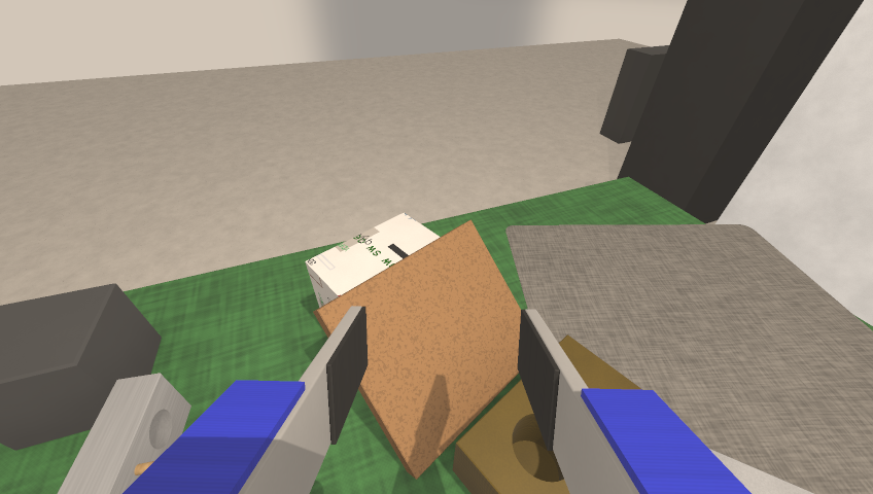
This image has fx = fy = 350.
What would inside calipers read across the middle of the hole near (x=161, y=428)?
18 millimeters
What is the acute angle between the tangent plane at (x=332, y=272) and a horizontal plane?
0 degrees
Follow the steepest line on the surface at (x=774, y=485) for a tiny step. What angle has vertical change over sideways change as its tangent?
0 degrees
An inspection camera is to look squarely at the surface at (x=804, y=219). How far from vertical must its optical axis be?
90 degrees
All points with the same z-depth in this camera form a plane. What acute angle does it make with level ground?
49 degrees
